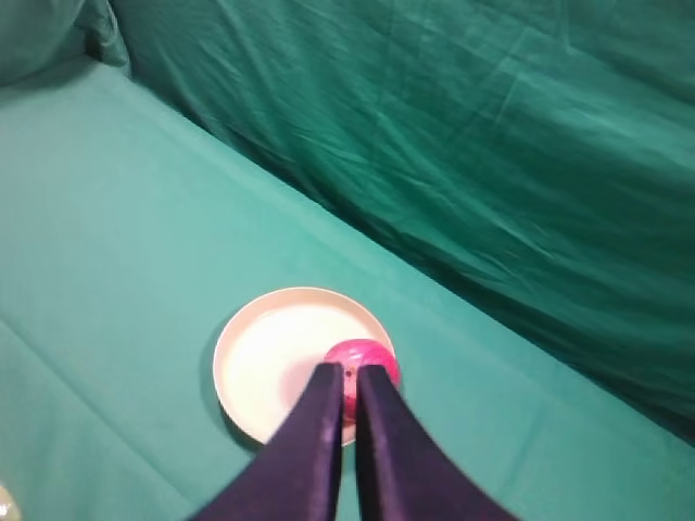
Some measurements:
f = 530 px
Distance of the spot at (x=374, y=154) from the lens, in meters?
0.65m
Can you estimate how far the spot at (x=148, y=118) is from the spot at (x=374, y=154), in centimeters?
36cm
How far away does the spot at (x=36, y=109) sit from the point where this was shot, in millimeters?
765mm
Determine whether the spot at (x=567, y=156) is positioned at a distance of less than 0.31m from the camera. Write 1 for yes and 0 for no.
0
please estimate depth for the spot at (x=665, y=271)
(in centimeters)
50cm
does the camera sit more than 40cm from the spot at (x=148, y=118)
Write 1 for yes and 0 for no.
1
